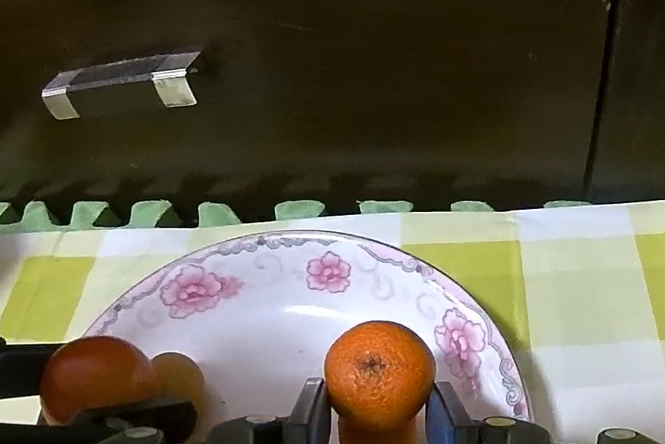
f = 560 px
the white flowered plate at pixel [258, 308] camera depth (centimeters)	23.5
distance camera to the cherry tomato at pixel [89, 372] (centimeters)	16.1
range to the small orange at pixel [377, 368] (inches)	5.4
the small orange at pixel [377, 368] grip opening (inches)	1.1
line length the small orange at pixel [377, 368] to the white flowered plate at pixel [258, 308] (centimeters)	11.1
